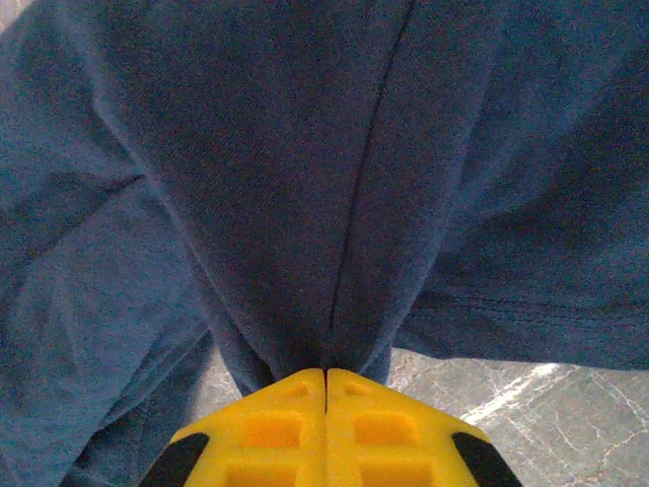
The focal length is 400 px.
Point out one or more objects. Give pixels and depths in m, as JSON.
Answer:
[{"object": "navy garment", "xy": [304, 203], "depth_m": 0.116}]

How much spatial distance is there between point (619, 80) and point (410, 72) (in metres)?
0.062

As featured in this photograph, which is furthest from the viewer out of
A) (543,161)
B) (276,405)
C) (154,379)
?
(154,379)

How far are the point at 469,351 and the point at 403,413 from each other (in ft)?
0.273

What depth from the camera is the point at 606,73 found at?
0.116 metres

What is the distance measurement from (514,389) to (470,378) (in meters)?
0.015

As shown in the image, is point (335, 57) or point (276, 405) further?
point (335, 57)

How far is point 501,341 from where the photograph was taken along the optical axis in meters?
0.140

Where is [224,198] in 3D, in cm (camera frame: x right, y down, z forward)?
(-3.1, -1.2, 11.7)

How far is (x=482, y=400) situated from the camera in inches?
5.76

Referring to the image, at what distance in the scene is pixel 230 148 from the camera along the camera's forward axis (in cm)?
11.7

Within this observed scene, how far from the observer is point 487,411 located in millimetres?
147

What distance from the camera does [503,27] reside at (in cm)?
11.4

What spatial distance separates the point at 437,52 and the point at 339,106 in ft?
0.104

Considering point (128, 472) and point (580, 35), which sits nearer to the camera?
point (580, 35)

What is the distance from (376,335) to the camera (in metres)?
0.107

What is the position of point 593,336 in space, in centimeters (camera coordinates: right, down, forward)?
(8.8, 3.2, 13.1)

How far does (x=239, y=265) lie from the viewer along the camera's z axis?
0.117 meters
